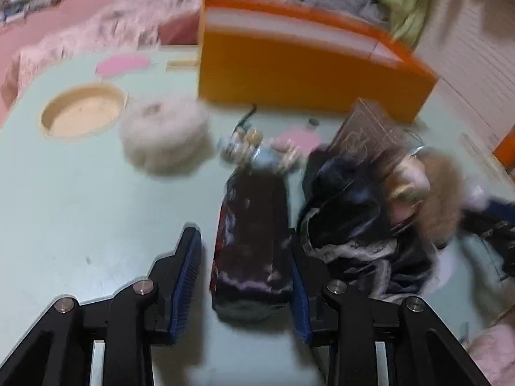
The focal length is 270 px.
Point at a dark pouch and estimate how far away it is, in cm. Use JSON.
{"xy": [250, 276], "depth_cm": 8.7}
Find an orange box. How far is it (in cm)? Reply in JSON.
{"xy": [266, 52], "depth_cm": 18.0}
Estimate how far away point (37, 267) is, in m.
0.101
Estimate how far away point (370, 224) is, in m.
0.100
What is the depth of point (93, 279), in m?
0.106
